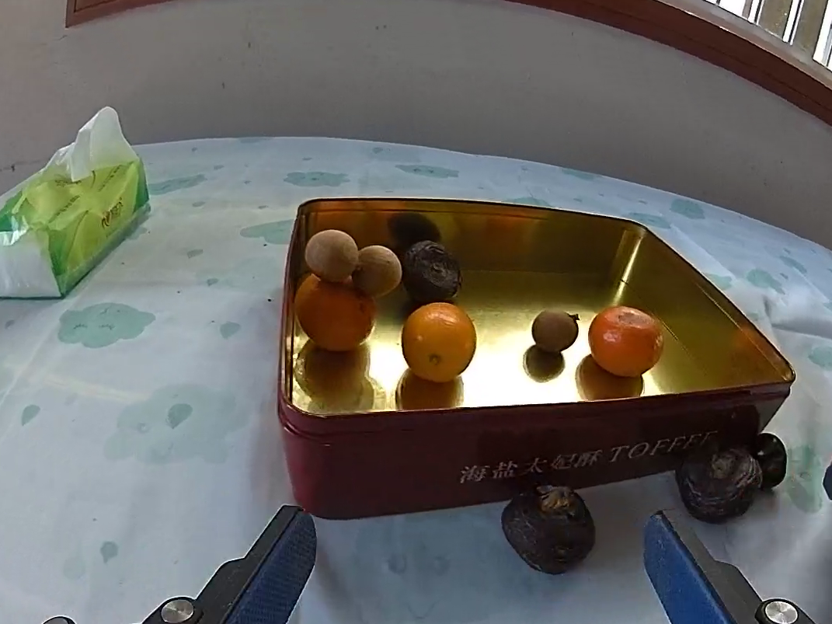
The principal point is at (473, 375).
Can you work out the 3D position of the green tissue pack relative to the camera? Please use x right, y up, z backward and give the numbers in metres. (-0.274, 0.126, -0.230)
